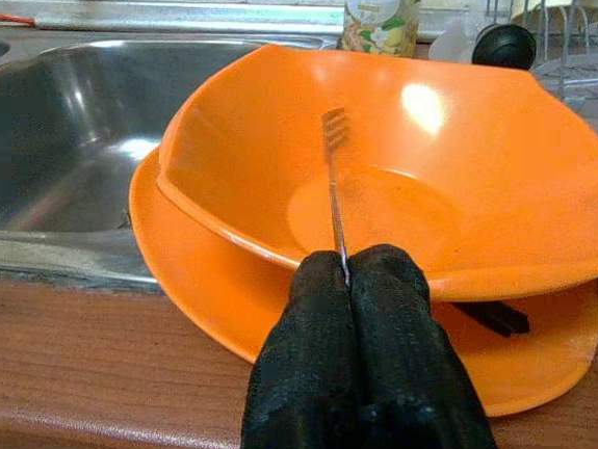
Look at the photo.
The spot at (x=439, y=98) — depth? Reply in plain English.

9.6 inches or so.

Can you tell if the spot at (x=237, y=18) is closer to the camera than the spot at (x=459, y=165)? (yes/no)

no

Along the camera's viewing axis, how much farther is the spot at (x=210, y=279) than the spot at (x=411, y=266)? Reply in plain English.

Roughly 3.4 inches.

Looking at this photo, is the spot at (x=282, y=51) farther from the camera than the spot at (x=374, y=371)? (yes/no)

yes

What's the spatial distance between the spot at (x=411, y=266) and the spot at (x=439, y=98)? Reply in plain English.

Around 7.3 inches, point to point.

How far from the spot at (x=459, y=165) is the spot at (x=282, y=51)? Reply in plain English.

Around 4.8 inches, point to point.

